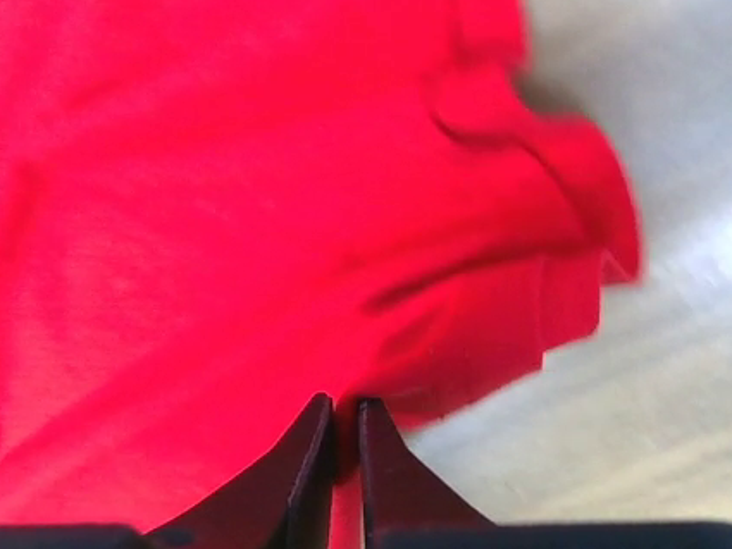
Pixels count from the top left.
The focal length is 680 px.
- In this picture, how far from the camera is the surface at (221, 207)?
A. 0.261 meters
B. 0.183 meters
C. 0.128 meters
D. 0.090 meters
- B.
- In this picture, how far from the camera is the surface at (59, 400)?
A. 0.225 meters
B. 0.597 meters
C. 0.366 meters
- A.
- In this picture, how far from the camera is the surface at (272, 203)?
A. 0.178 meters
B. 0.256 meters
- A.
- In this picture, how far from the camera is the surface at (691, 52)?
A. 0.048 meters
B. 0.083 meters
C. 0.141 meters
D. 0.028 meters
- C.
